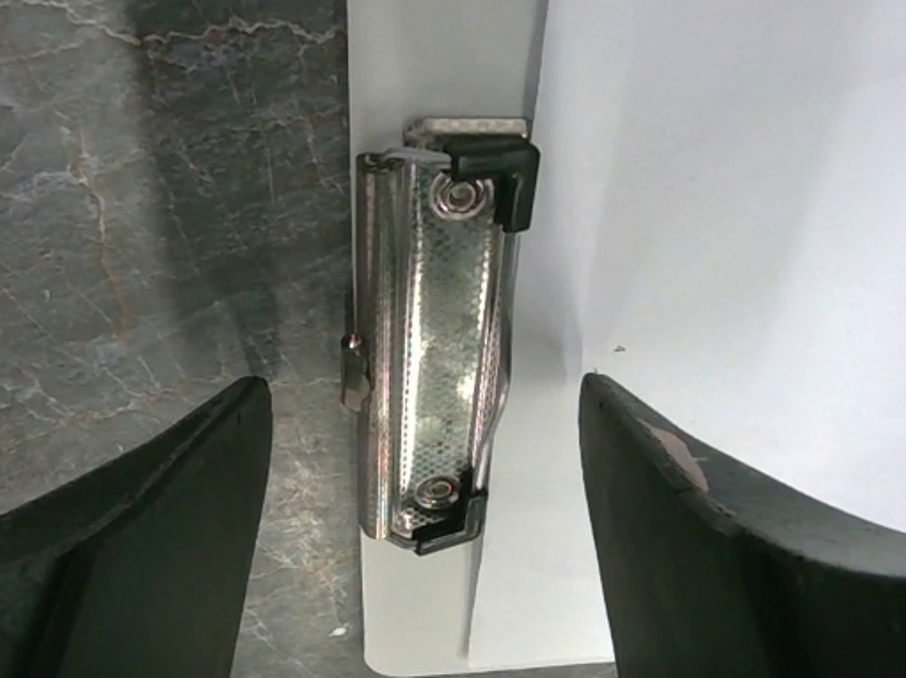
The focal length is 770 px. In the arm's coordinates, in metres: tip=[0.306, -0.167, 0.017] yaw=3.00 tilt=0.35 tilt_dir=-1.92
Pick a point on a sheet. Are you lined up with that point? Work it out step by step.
Sheet: pixel (850, 240)
Where the gripper would land: (421, 393)
Gap right in the image ≈ 0.083 m
Gap up in the image ≈ 0.027 m
Image right, in the arm's axes = (cos(yaw), sin(yaw)) = (cos(3.00), sin(3.00)) = (-0.990, 0.141)
Image up, in the arm's axes = (-sin(yaw), cos(yaw)) = (-0.141, -0.990)
Move = gap right * image right + gap up * image up = 0.083 * (-0.990, 0.141) + 0.027 * (-0.141, -0.990) = (-0.086, -0.015) m
Goal = tip + move = (0.306, -0.167) + (-0.086, -0.015) = (0.220, -0.182) m
Distance to move = sqrt((-0.086)^2 + (-0.015)^2) = 0.087 m
Lined up (within 0.02 m)? 0.087 >= 0.02, so no
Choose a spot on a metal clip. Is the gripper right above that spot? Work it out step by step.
Metal clip: pixel (448, 187)
Where the gripper would land: (421, 393)
Gap right in the image ≈ 0.005 m
Gap up in the image ≈ 0.044 m
Image right, in the arm's axes = (cos(yaw), sin(yaw)) = (cos(3.00), sin(3.00)) = (-0.990, 0.141)
Image up, in the arm's axes = (-sin(yaw), cos(yaw)) = (-0.141, -0.990)
Move = gap right * image right + gap up * image up = 0.005 * (-0.990, 0.141) + 0.044 * (-0.141, -0.990) = (-0.011, -0.043) m
Goal = tip + move = (0.306, -0.167) + (-0.011, -0.043) = (0.295, -0.210) m
Distance to move = sqrt((-0.011)^2 + (-0.043)^2) = 0.044 m
Lined up (within 0.02 m)? 0.044 >= 0.02, so no
